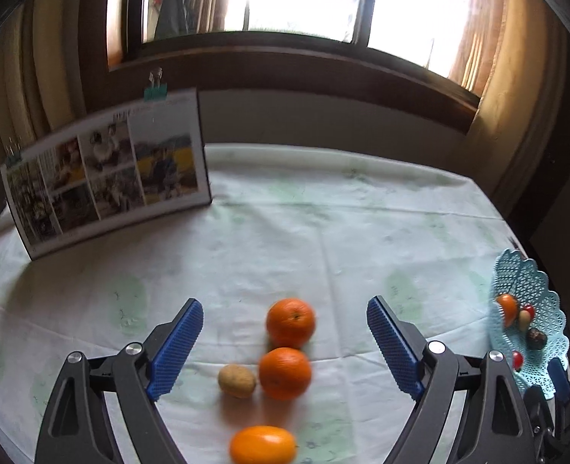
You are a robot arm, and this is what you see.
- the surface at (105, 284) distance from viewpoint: 7.3 in
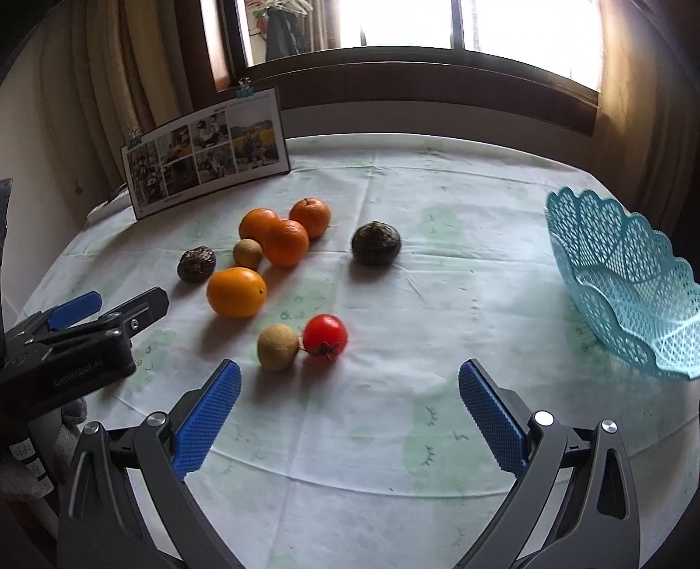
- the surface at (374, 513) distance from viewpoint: 3.7 in
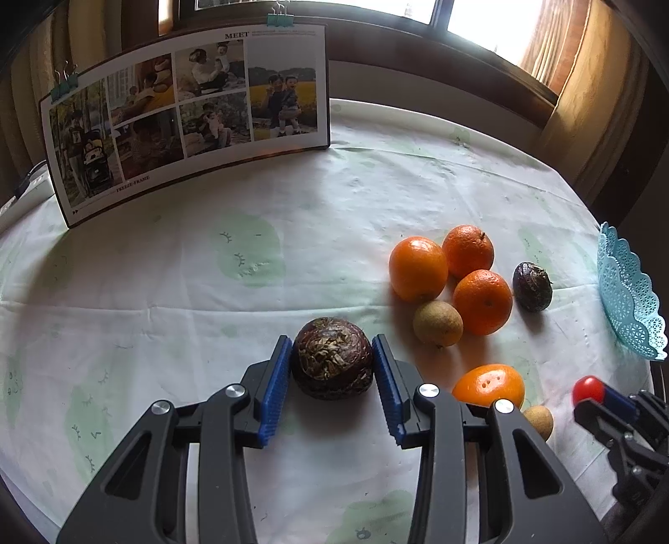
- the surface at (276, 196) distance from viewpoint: 7.7 in
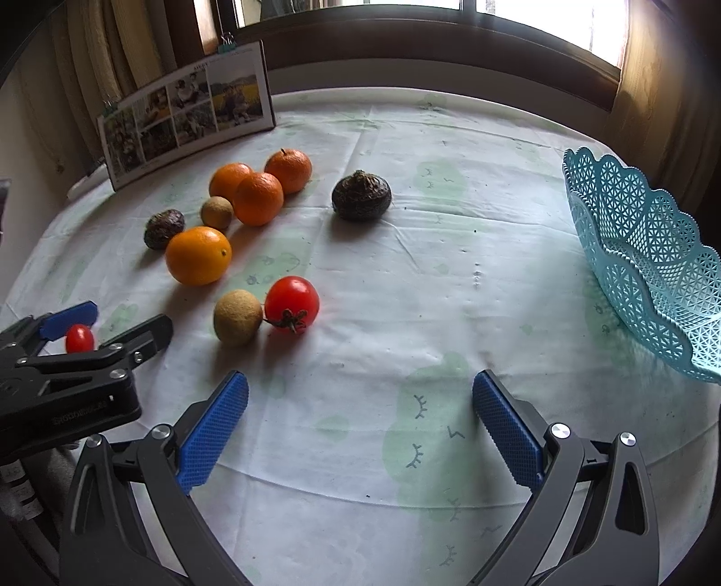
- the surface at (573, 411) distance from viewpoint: 3.8 in
